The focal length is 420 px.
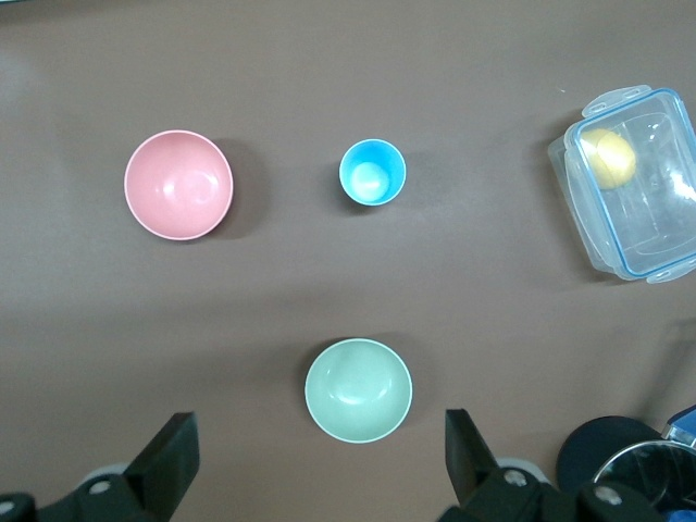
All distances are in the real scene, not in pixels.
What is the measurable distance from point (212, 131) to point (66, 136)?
0.654 ft

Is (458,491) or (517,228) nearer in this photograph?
(458,491)

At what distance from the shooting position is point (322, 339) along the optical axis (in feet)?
1.906

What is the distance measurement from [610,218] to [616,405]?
10.37 inches

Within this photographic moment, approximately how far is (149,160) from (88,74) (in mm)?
153

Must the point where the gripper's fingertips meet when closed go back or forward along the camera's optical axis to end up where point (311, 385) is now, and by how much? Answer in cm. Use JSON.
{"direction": "forward", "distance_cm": 39.3}

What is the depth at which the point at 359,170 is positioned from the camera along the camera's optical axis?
55.9 cm

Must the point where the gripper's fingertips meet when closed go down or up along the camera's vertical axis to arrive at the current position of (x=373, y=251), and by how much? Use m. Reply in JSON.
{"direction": "up", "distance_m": 0.075}

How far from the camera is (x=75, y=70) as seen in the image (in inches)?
21.98

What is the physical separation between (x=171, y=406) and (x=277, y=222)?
0.982 feet

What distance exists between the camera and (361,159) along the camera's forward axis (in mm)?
549

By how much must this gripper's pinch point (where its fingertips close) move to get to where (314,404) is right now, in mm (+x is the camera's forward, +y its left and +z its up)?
(391, 37, -127)

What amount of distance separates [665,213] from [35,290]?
851 millimetres

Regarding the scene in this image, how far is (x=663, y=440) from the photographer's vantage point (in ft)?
1.641

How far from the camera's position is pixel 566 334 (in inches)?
22.70

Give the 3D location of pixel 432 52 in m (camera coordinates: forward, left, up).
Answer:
(0.552, -0.108, 0.277)

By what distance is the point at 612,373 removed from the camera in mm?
580

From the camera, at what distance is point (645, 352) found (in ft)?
1.894

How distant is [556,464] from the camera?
23.17 inches

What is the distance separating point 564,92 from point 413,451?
0.531 meters

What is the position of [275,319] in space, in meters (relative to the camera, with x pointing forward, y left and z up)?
(0.579, 0.103, -0.078)

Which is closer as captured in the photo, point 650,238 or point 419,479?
point 650,238

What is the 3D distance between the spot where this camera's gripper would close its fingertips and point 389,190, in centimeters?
42.0

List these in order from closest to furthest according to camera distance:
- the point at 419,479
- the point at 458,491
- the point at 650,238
the point at 458,491, the point at 650,238, the point at 419,479

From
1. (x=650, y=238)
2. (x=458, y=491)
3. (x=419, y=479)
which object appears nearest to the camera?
(x=458, y=491)

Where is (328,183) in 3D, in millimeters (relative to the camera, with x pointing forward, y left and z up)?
(566, 29, 107)
